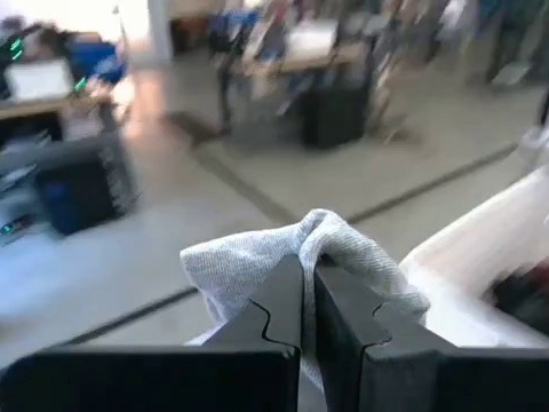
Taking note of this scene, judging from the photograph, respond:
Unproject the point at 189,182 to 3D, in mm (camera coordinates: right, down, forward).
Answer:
(-724, -199, 3147)

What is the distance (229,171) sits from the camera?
10.792ft

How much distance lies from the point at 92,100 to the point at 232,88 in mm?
1408

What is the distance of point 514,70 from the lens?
4.719m

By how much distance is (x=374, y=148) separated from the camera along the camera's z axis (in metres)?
3.560

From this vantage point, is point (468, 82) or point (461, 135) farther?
point (468, 82)

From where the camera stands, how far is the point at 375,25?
3.815 m

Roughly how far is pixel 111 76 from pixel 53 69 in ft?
3.347

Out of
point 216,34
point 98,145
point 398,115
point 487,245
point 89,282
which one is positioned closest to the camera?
point 487,245

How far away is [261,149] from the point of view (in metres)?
3.705

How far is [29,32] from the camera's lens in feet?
7.645

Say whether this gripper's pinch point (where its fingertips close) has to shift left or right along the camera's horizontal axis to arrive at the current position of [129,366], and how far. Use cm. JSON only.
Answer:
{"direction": "left", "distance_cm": 2.3}

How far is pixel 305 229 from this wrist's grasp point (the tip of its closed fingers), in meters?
0.013

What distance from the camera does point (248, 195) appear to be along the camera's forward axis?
2.877 metres

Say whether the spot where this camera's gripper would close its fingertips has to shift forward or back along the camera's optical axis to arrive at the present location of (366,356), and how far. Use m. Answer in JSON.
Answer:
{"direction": "back", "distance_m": 0.052}

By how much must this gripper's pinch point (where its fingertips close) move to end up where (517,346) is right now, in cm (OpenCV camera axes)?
(18.5, 9.2, 18.4)

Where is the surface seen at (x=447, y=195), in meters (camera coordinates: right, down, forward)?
(1.254, -0.079, 2.678)

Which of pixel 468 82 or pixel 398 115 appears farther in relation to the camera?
pixel 468 82

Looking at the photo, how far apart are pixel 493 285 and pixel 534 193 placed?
15.1 cm

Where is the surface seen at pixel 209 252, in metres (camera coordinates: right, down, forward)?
(-0.020, 0.015, 0.117)

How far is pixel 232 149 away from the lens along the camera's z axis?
3.744 metres

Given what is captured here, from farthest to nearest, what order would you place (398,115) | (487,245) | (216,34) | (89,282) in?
1. (398,115)
2. (216,34)
3. (89,282)
4. (487,245)

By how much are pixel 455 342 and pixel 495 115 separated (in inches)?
181.11

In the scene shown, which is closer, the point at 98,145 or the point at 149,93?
the point at 98,145

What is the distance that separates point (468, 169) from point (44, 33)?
10.688 feet

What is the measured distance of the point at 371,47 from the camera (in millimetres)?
3845

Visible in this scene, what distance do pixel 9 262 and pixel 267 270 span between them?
2.724 metres
